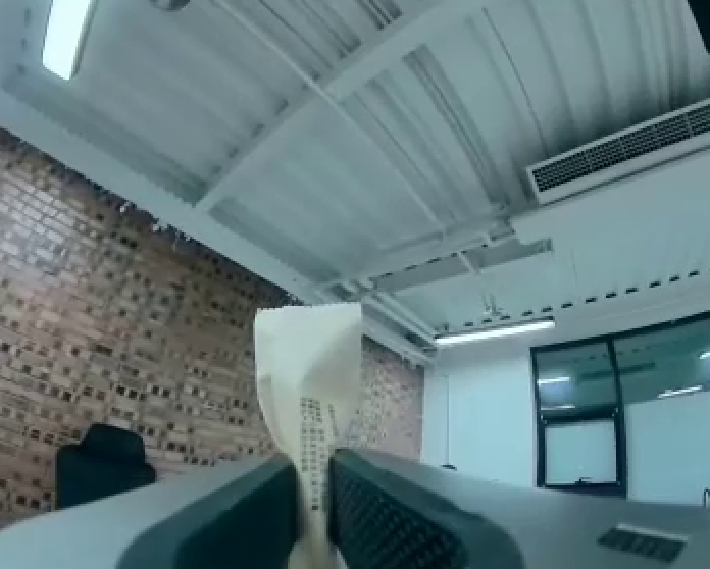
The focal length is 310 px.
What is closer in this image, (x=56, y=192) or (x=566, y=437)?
(x=56, y=192)

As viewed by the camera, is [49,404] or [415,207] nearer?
[49,404]

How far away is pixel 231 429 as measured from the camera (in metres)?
2.404

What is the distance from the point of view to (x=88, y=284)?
1851 mm

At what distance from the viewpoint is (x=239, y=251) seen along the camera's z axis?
317.5 cm

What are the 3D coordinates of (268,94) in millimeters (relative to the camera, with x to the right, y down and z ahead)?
(-644, -1515, 2184)

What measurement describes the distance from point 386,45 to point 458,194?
1.638 meters

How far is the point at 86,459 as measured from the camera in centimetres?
127.7

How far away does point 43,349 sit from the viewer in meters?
1.463

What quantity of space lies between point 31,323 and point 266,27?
2.632m

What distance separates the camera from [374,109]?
2295 mm

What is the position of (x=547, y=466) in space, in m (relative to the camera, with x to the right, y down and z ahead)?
(3.212, 2.844, 4.180)

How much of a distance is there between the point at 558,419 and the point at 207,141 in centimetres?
616.8

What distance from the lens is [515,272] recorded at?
394.4cm

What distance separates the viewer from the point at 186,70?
1.946 meters

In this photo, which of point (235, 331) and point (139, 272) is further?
point (235, 331)

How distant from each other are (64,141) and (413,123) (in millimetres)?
3020
